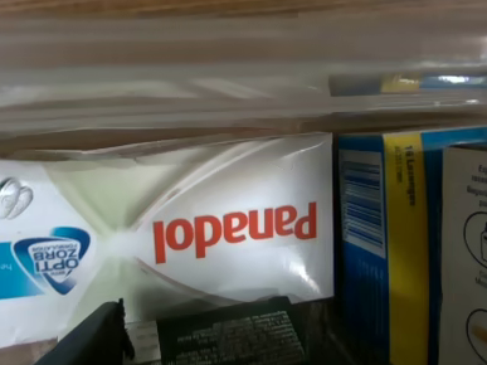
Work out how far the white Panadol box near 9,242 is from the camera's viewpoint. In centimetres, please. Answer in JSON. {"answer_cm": 10.0}
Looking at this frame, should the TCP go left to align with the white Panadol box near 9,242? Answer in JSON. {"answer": true}
